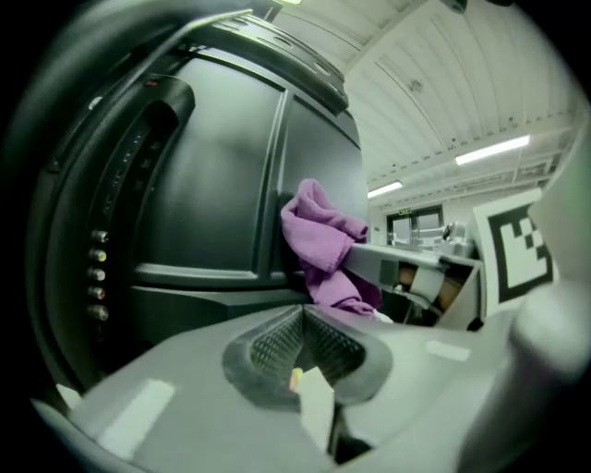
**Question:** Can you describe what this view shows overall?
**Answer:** A fisheye view looks past a pale gripper toward a large dark panel with a column of round fittings along its left side. A bunched-up cloth rests against the panel near a pale mechanical arm. Behind it is a room with a white ceiling, bright strip lights and a black-and-white marker board.

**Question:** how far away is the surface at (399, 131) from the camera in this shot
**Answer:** 144.5 centimetres

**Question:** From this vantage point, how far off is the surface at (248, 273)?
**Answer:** 14.5 centimetres

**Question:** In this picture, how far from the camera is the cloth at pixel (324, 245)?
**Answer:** 13.2 centimetres

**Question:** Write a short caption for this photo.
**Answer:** A robot's wrist camera looks at a bunched-up cloth against a large dark panel in an indoor workspace.

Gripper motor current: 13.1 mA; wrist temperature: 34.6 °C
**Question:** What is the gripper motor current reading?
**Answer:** The gripper motor current is 13.1 mA.

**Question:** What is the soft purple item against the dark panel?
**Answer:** A cloth

